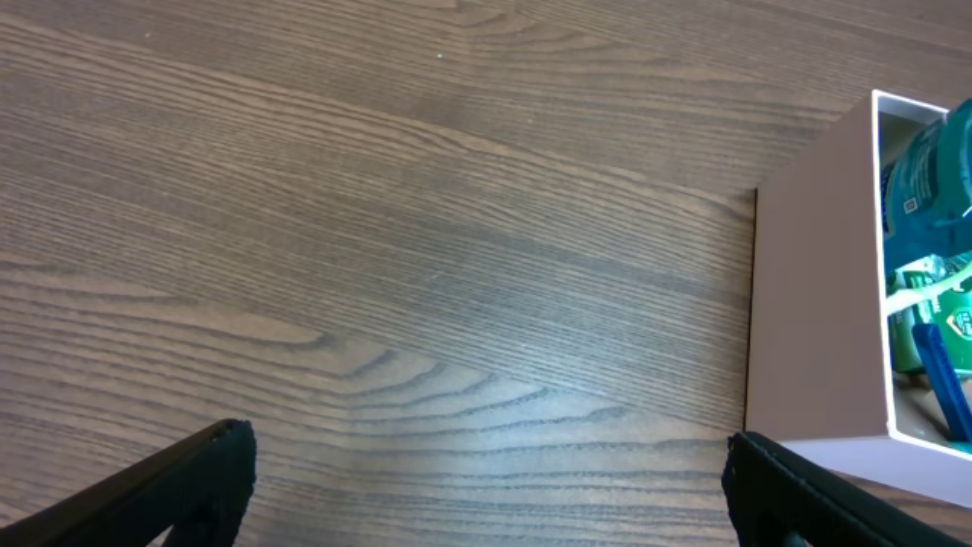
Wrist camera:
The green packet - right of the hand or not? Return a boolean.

true

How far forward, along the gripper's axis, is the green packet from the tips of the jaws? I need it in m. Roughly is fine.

0.19

